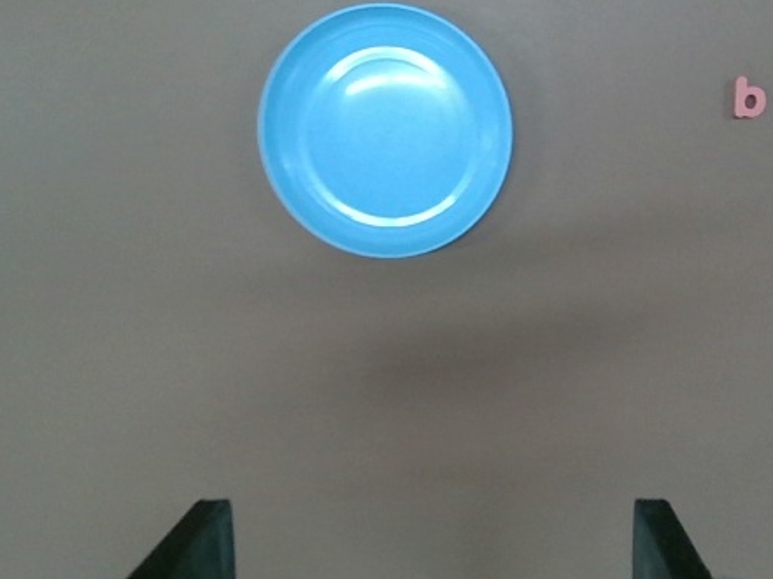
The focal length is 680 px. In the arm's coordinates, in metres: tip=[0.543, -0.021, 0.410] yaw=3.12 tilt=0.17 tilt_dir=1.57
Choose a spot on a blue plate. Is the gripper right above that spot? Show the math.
Blue plate: pixel (291, 162)
Going straight down, the gripper lands at: (463, 209)
Gap right in the picture ~ -0.137 m
Gap up in the picture ~ 0.040 m
Picture right, in the arm's axes = (cos(yaw), sin(yaw)) = (cos(3.12), sin(3.12)) = (-1.000, 0.022)
Picture up, in the arm's axes = (-sin(yaw), cos(yaw)) = (-0.022, -1.000)
Move = gap right * picture right + gap up * picture up = -0.137 * (-1.000, 0.022) + 0.040 * (-0.022, -1.000) = (0.136, -0.043) m
New position = tip + move = (0.543, -0.021) + (0.136, -0.043) = (0.679, -0.064) m
Distance to move = sqrt(0.136**2 + (-0.043)**2) = 0.143 m
Lined up (within 0.02 m)? 0.143 >= 0.02, so no
